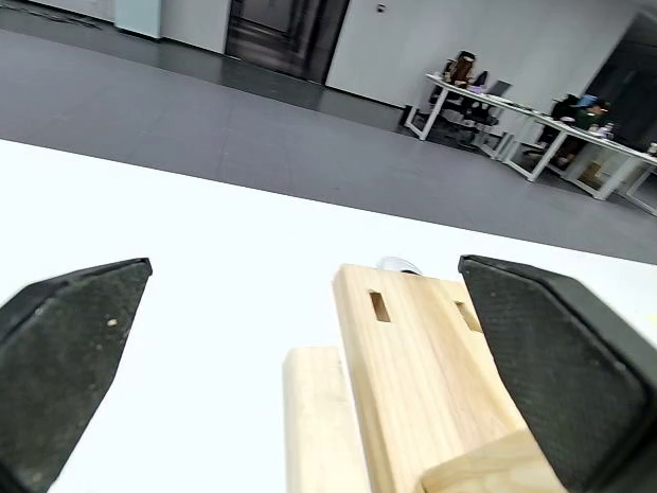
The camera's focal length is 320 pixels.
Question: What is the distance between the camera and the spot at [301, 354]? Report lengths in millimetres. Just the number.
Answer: 225

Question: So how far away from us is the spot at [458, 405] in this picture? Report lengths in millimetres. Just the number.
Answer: 234

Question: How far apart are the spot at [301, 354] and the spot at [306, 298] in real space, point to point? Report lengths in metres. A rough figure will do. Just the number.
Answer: 0.07

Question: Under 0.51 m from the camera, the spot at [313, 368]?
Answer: yes

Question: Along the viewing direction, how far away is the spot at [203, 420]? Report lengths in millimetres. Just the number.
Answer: 182

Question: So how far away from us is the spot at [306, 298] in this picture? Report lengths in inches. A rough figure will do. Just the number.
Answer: 11

